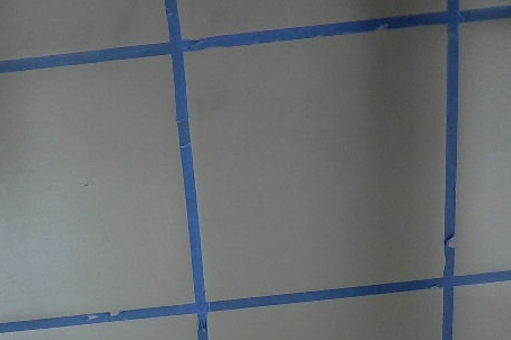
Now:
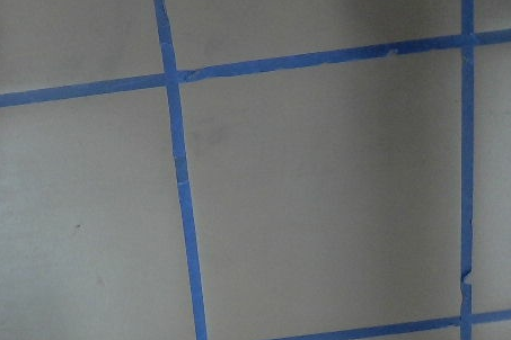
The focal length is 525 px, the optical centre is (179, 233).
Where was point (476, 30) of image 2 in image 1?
[461, 8]
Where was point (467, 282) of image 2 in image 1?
[450, 245]
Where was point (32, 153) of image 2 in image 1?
[44, 115]
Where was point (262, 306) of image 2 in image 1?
[257, 265]
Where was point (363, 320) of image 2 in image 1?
[352, 280]
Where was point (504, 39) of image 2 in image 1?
[487, 17]
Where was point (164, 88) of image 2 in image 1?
[169, 56]
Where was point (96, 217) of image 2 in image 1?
[103, 177]
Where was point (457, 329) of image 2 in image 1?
[440, 290]
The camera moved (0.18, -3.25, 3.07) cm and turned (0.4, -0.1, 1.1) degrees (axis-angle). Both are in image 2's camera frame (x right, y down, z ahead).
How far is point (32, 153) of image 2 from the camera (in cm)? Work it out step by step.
Same point in image 1: (44, 115)
Lens distortion: small
Without the rotation = (44, 115) rotated by (-0.4, 0.1, -1.1) degrees = (43, 121)
Disparity in y = 121 - 153 = -32 px
Pixels from centre = 121 - 233 = -112 px
Depth = (focal length * move down - pixels from centre * move ahead) / disparity = (525 * (-3.25) - (-112) * 3.07) / (-32) = (-1706.25 - (-343.84)) / (-32) = -1362.41 / (-32) = 42.6 cm
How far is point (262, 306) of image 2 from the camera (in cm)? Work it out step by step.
Same point in image 1: (257, 265)
Lens distortion: small
Without the rotation = (257, 265) rotated by (-0.4, 0.1, -1.1) degrees = (259, 267)
Disparity in y = 267 - 306 = -39 px
Pixels from centre = 267 - 233 = 34 px
Depth = (focal length * move down - pixels from centre * move ahead) / disparity = (525 * (-3.25) - 34 * 3.07) / (-39) = (-1706.25 - 104.38) / (-39) = -1810.63 / (-39) = 46.4 cm
